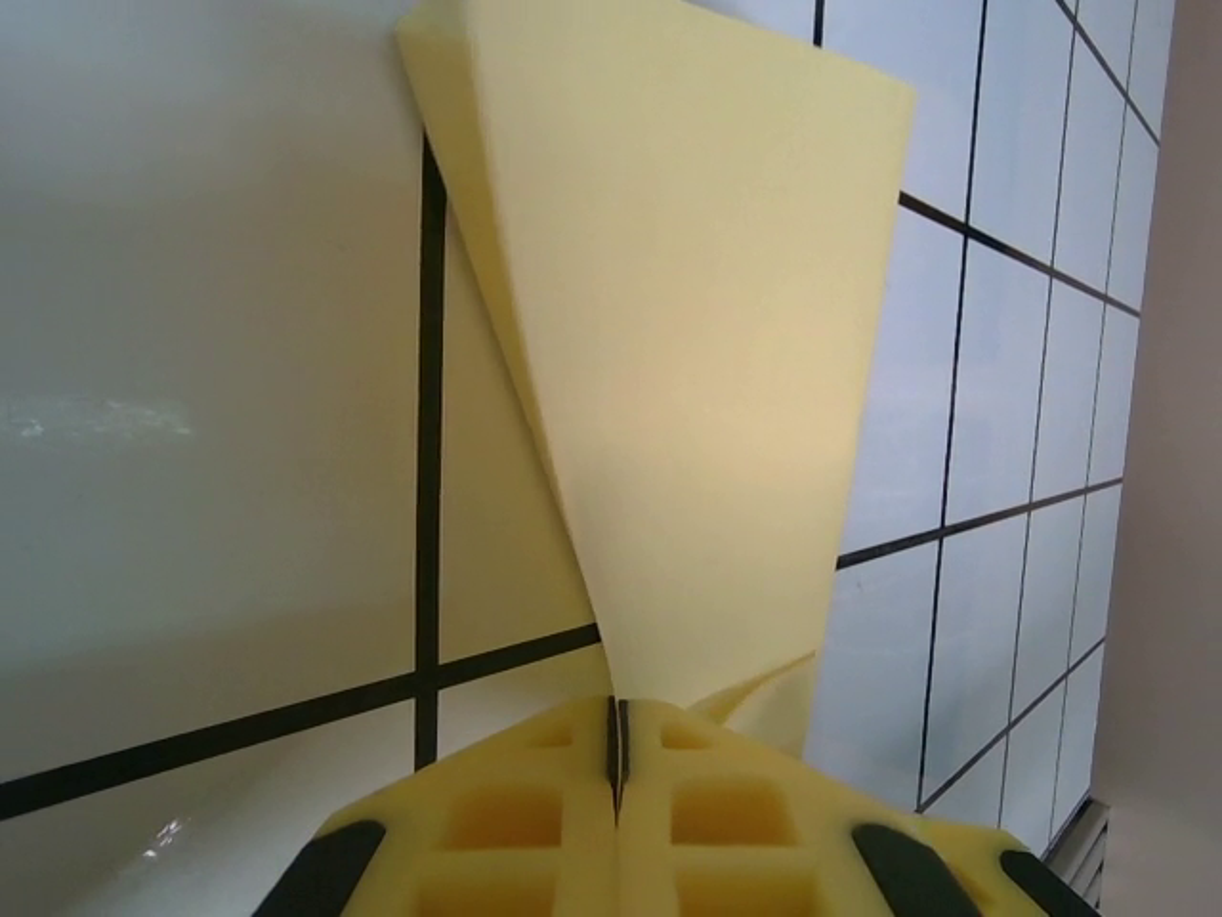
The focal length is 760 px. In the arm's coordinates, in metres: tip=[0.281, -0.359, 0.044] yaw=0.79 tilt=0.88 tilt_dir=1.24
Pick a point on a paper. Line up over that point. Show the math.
Paper: at (673, 176)
Where the gripper would land: (457, 667)
Gap right in the image ≈ 0.041 m
Gap up in the image ≈ 0.079 m
Image right, in the arm's axes = (cos(yaw), sin(yaw)) = (cos(0.79), sin(0.79)) = (0.704, 0.710)
Image up, in the arm's axes = (-sin(yaw), cos(yaw)) = (-0.710, 0.704)
Move = gap right * image right + gap up * image up = 0.041 * (0.704, 0.710) + 0.079 * (-0.710, 0.704) = (-0.027, 0.085) m
Target = tip + move = (0.281, -0.359) + (-0.027, 0.085) = (0.254, -0.274) m
Length of the move = sqrt((-0.027)^2 + 0.085^2) = 0.089 m
Lined up to begin with (within 0.02 m)? 0.089 >= 0.02, so no
